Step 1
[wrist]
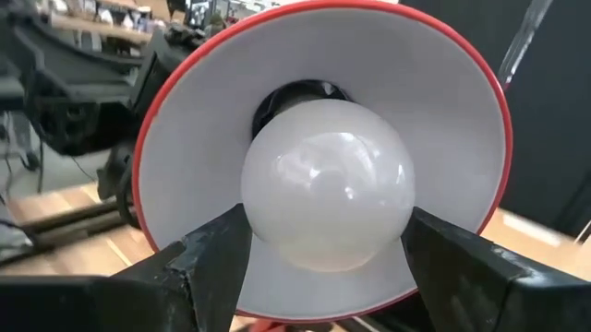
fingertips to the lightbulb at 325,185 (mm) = 27
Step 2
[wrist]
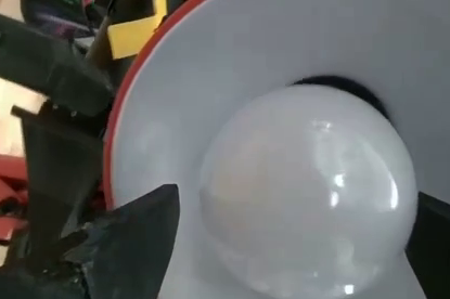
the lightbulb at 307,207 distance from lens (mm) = 87
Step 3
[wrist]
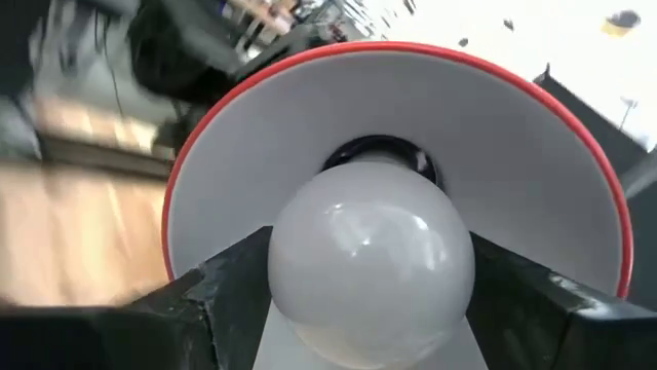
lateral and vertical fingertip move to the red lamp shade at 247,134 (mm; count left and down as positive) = [+39, -33]
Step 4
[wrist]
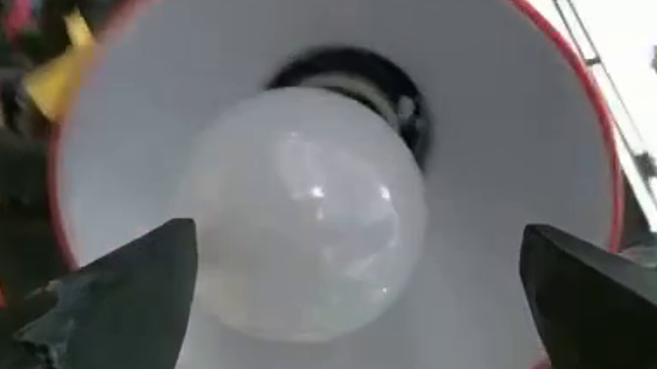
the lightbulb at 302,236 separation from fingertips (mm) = 15
